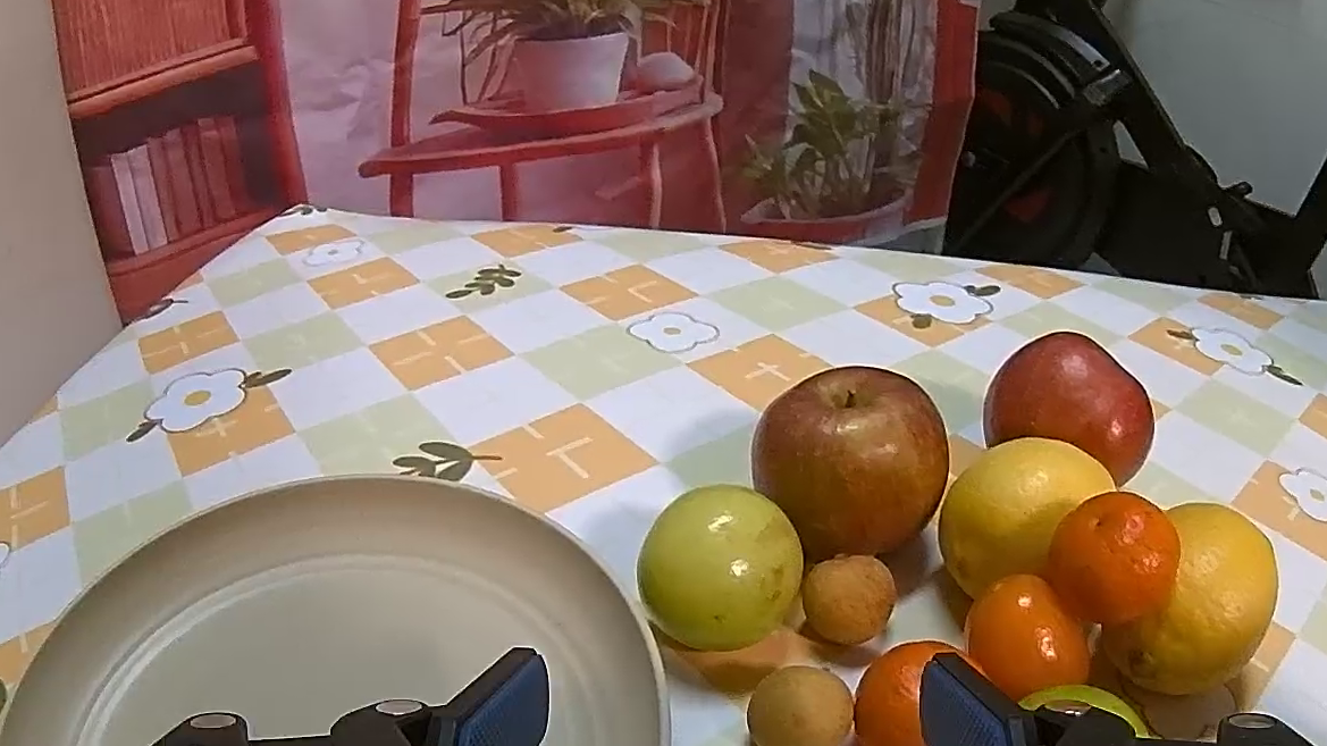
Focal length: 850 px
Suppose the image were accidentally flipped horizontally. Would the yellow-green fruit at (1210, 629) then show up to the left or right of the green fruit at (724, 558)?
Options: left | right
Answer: left
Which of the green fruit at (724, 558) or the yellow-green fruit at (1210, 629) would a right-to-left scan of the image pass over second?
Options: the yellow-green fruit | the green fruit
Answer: the green fruit
